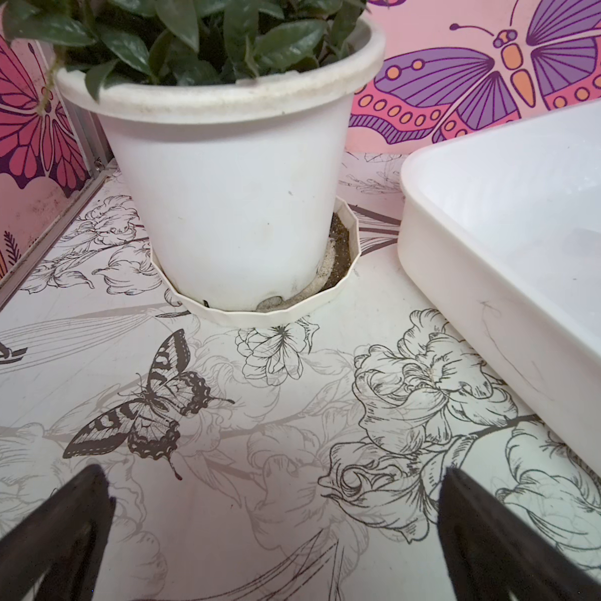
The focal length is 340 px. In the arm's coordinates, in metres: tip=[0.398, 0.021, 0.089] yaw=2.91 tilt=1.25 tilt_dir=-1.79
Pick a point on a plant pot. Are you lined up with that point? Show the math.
Plant pot: pixel (226, 181)
Spot straight below the gripper: (277, 546)
Offset right in the picture ≈ -0.022 m
Offset up in the picture ≈ 0.109 m
Picture right, in the arm's axes = (cos(yaw), sin(yaw)) = (cos(2.91), sin(2.91)) = (-0.973, 0.230)
Picture up, in the arm's axes = (-sin(yaw), cos(yaw)) = (-0.230, -0.973)
Move = offset right × picture right + offset up × picture up = -0.022 × (-0.973, 0.230) + 0.109 × (-0.230, -0.973) = (-0.004, -0.111) m
Target = tip + move = (0.398, 0.021) + (-0.004, -0.111) = (0.394, -0.090) m
Length of the move = √((-0.004)² + (-0.111)²) = 0.111 m
Lined up (within 0.02 m)? 0.111 ≥ 0.02, so no
